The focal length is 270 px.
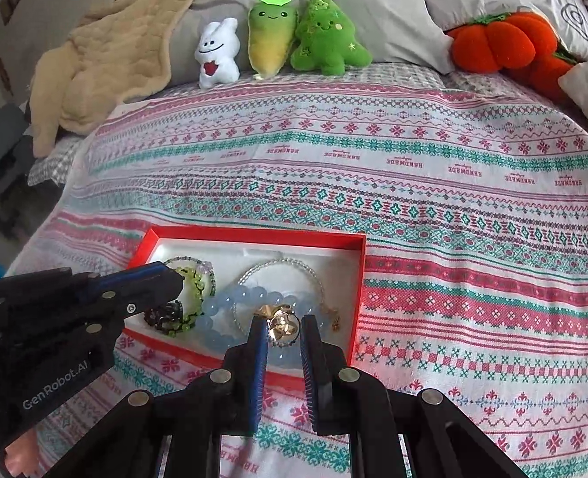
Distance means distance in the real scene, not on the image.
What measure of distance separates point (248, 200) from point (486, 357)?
250 mm

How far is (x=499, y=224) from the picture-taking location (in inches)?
8.22

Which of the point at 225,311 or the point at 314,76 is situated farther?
the point at 314,76

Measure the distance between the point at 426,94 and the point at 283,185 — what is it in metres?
0.249

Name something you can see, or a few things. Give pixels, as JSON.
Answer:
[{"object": "thin silver-white bead ring", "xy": [284, 264]}]

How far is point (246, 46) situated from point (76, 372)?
0.671m

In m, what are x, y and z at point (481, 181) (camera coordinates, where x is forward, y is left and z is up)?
(0.240, -0.203, 0.065)

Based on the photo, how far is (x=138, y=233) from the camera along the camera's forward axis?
27.9 centimetres

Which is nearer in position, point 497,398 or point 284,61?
point 497,398

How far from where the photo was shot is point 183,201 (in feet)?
0.974

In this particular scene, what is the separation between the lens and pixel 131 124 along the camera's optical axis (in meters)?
0.474

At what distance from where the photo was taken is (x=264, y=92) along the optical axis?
0.388 meters

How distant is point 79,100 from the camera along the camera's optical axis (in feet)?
2.112

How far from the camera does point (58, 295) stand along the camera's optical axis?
10.4cm

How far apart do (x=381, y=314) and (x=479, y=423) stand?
112 millimetres

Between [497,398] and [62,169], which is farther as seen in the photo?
[62,169]

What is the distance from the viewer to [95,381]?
18.2cm

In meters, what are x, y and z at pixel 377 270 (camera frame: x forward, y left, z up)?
(0.205, -0.065, -0.024)
